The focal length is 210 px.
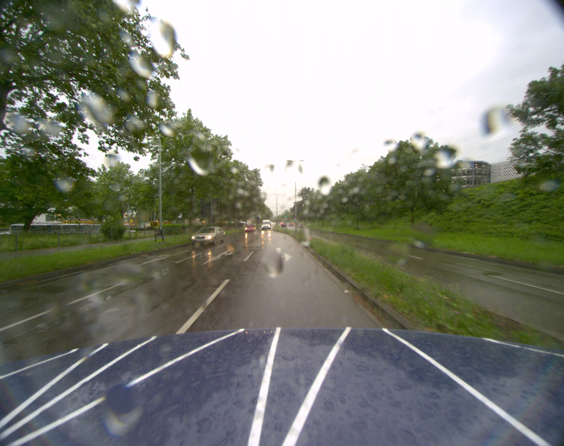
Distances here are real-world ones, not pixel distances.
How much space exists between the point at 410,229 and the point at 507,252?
16.6 meters

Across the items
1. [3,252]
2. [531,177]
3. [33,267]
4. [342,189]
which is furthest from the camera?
[342,189]

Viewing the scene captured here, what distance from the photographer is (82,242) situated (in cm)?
1771

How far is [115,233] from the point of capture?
21.3 metres

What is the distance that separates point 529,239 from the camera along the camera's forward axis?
44.2 feet

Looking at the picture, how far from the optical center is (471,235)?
1684cm

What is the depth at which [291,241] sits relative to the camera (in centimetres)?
1822

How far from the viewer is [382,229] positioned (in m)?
32.3

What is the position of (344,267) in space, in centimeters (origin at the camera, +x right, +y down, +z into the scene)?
(183, 130, 614)

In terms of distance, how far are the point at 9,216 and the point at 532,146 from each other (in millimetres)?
36272

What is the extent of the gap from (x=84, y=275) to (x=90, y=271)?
41 centimetres

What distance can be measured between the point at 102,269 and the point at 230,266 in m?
5.41

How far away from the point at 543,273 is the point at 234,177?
20465mm

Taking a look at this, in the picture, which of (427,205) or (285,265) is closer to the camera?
(285,265)

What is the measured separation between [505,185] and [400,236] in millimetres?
13947

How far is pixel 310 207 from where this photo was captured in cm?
6656

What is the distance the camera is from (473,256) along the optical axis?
10651mm

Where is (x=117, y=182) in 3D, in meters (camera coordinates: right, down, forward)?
(-31.91, -7.87, 39.66)

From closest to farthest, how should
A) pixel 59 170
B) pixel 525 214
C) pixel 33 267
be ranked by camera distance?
pixel 33 267 < pixel 59 170 < pixel 525 214

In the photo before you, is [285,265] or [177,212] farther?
[177,212]

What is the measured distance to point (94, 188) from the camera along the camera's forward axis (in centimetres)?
1174

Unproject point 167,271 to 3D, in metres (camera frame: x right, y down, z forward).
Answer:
(-4.25, 1.81, 7.57)

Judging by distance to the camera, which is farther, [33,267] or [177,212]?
[177,212]
